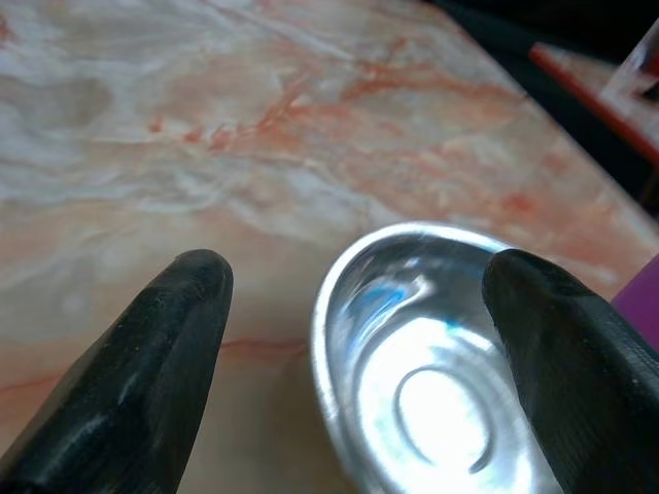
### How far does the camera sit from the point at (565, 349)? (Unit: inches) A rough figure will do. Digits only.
3

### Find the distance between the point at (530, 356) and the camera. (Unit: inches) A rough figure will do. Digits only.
3

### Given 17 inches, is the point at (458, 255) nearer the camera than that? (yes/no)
yes

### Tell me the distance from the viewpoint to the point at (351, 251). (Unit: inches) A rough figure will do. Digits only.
6

